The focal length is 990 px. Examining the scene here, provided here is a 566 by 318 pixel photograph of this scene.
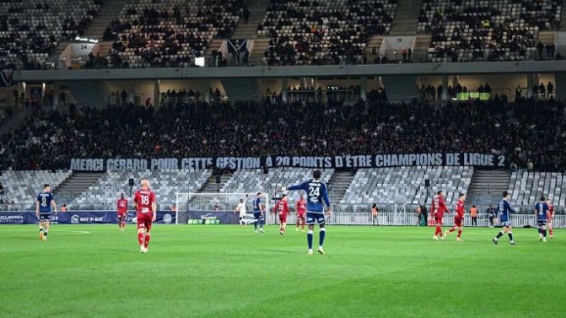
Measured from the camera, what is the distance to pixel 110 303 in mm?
15844

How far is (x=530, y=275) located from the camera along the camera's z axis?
21.9 metres

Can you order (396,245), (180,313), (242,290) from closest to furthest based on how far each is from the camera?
(180,313) → (242,290) → (396,245)

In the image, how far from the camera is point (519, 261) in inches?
1060

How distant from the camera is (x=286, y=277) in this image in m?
20.5

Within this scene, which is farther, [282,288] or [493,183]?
[493,183]

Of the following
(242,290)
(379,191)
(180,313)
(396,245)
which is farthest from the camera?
(379,191)

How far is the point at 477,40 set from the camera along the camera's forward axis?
78562mm

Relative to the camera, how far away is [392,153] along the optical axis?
7475 centimetres

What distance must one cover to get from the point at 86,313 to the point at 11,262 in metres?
10.7

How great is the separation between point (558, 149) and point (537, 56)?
8096 millimetres

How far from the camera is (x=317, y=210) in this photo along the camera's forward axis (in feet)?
92.6

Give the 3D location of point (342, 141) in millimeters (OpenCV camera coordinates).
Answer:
(4663, -1399, 77812)

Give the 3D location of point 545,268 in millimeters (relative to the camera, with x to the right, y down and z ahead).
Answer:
(6390, 2671, 24000)

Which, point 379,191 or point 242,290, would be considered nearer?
point 242,290

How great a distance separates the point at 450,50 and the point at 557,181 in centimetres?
1541

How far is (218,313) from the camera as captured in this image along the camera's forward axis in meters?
14.8

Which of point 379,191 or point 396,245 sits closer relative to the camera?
point 396,245

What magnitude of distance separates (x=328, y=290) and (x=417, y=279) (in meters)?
3.12

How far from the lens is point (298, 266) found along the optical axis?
2322 cm

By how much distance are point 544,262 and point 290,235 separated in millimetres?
19622

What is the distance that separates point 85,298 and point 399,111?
6473 centimetres

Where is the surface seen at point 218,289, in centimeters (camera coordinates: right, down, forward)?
(-116, 237, 1784)
